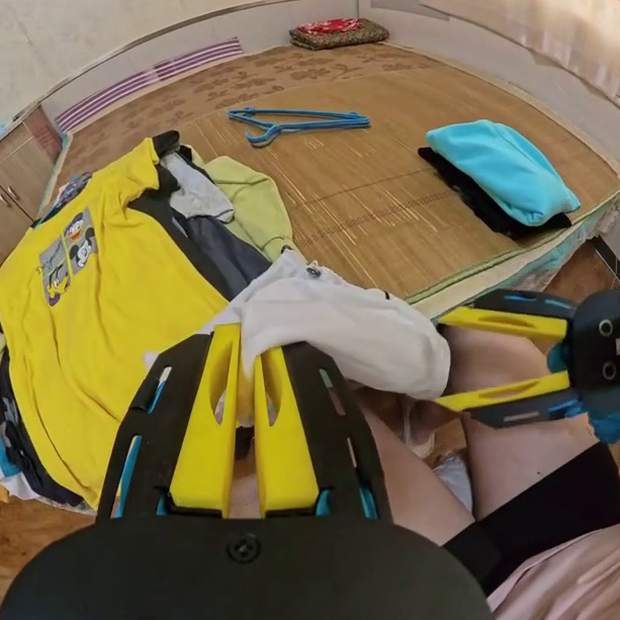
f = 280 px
- Report the depth value at point (x=380, y=268). (in inches) Just the number.
= 17.5
- Report the depth value at point (x=422, y=520). (in inches) Just the number.
= 9.6
- Report the depth value at point (x=13, y=404). (in inches) Just the number.
= 11.8
- Report the depth value at point (x=197, y=273). (in inches) Just the number.
= 15.9
